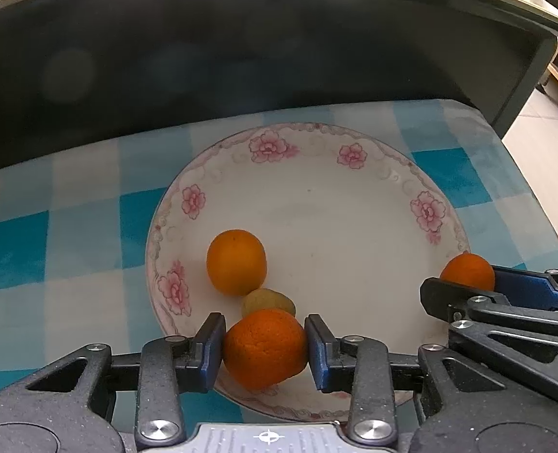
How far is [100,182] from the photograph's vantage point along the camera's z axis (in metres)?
0.239

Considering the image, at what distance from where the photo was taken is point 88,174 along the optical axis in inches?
9.47

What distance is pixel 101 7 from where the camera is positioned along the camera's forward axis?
0.522 feet

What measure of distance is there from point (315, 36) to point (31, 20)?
0.600 ft

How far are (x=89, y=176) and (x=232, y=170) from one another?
0.361 feet

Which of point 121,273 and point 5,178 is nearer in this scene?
point 121,273

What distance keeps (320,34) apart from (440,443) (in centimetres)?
24.1

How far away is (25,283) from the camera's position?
0.194m

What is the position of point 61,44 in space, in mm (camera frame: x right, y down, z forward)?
(-130, -112, 170)

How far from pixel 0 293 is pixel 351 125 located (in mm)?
289

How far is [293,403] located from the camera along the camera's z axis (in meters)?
0.153

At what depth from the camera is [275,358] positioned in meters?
0.126

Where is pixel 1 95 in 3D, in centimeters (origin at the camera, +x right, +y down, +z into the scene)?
(-18.7, -9.2, 18.1)

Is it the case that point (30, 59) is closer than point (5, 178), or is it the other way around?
point (30, 59)

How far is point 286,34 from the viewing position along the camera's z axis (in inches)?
8.51

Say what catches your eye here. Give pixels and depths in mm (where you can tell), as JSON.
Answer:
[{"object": "small yellow-green fruit", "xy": [268, 302]}, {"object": "orange", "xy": [265, 348], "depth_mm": 126}]

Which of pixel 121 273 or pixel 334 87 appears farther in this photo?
pixel 334 87

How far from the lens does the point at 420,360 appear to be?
0.306ft
